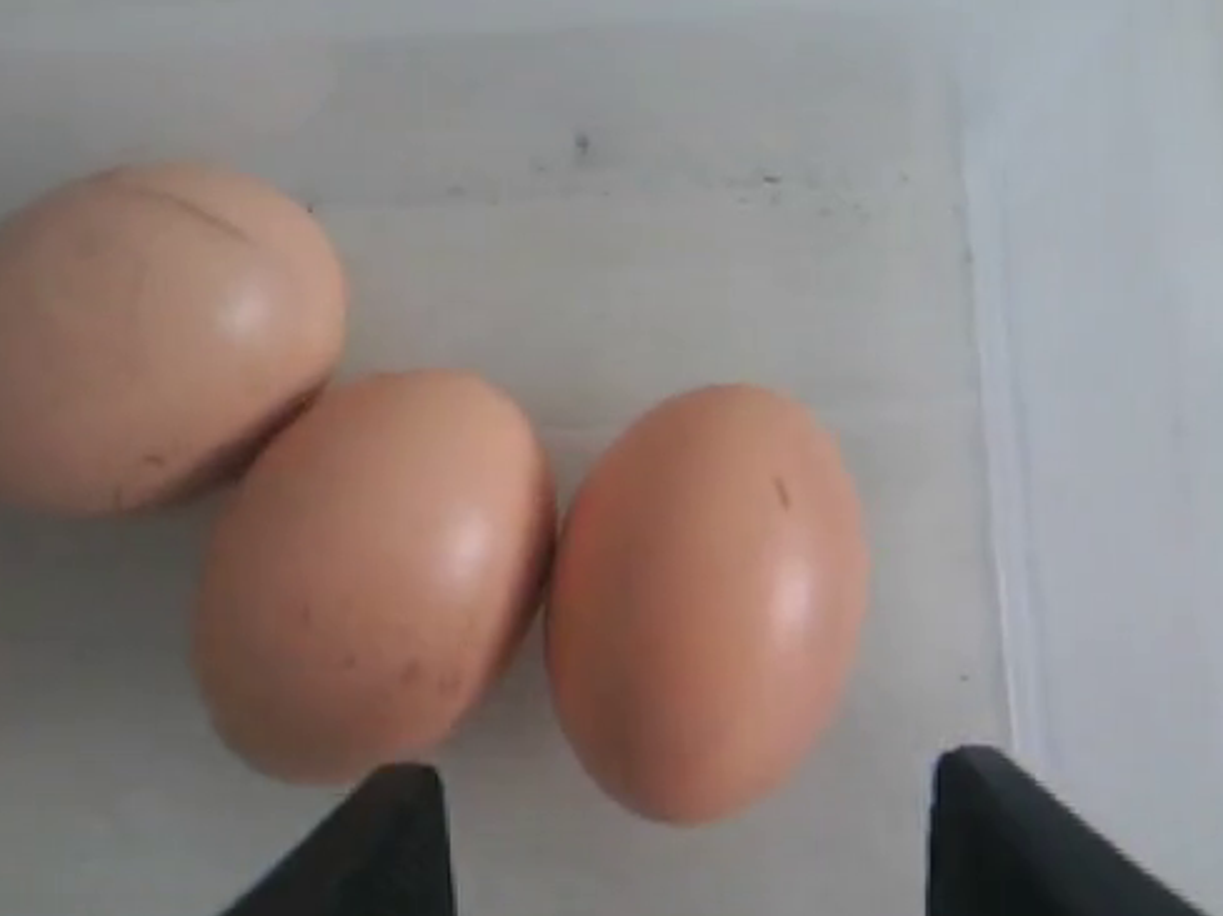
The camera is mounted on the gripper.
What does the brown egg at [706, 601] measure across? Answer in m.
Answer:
0.040 m
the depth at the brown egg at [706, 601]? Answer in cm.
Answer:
14.9 cm
